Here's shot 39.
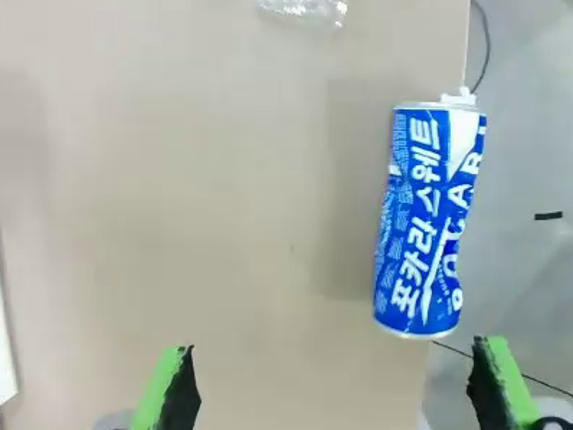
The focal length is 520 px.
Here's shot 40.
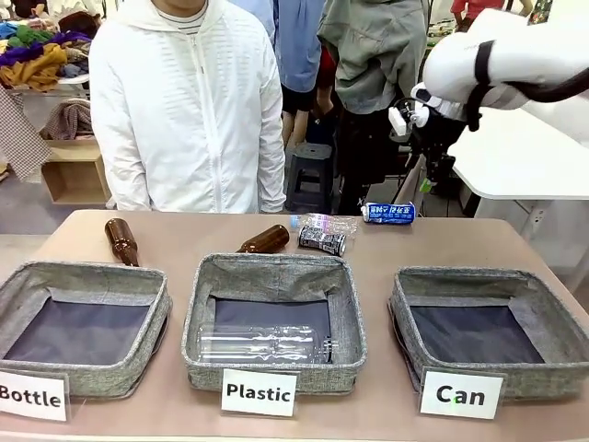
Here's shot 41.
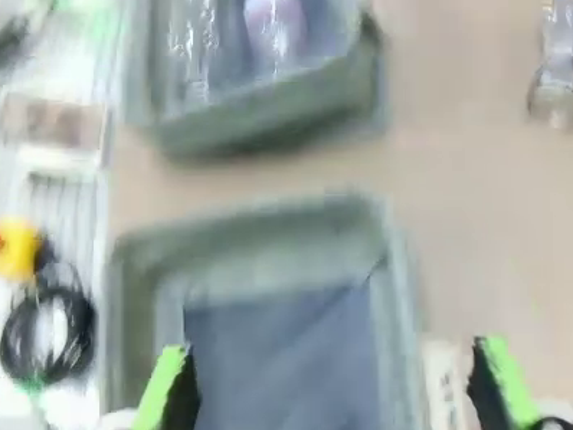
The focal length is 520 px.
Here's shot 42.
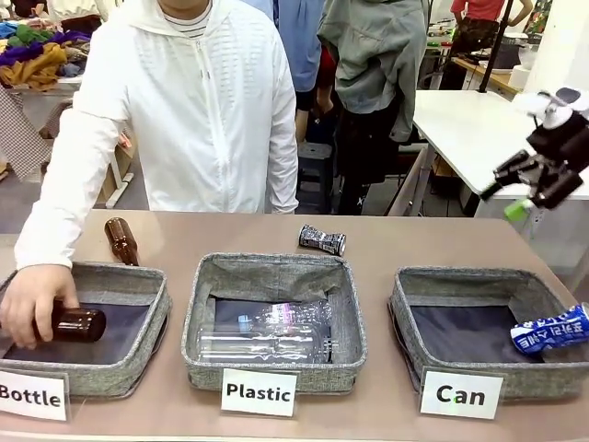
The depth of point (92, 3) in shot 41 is 843 mm.
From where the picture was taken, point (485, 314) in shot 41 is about 373 mm away.
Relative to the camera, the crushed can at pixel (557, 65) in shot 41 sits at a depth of 379 mm.
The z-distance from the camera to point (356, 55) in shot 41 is 365 mm.
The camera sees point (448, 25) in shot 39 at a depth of 288 mm.
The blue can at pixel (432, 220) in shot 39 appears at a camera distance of 264 mm.
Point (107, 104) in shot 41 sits 745 mm from the camera.
